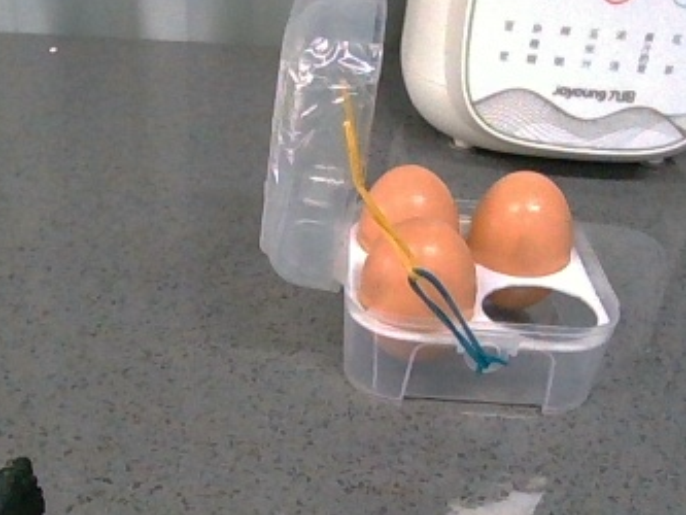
What's the sideways correction so the jaws line up with the box near (478, 355)? Tell me briefly.
I'd say 52 mm to the right.
How far must the jaws travel forward to reach the level of the box near (478, 355)? Tell me briefly.
161 mm more.
